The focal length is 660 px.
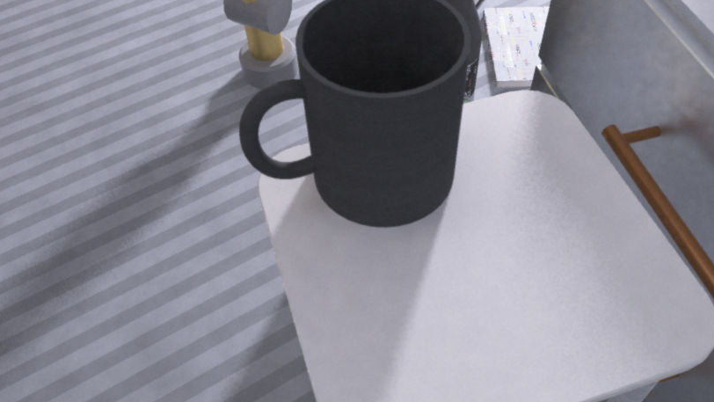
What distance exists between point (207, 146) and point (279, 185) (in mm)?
368

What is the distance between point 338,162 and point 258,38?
0.448 meters

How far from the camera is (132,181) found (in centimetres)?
71.1

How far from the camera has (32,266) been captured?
2.131ft

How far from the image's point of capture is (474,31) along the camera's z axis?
61.1 centimetres

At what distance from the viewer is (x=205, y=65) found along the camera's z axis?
2.694 ft

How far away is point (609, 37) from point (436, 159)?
210 mm

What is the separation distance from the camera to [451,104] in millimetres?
316

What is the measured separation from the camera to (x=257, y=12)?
2.311 ft

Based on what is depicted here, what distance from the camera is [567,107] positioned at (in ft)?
1.393

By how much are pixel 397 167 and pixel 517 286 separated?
9.1 centimetres

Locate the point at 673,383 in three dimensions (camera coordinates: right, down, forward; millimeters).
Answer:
(237, 137, 489)

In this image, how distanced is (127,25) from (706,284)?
769mm

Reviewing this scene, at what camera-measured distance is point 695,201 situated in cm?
41.3

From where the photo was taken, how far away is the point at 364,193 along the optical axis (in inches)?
13.78

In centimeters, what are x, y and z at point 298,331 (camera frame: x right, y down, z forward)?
(-3.0, 6.6, 33.6)

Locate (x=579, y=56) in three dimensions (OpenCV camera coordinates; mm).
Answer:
(175, -114, 513)
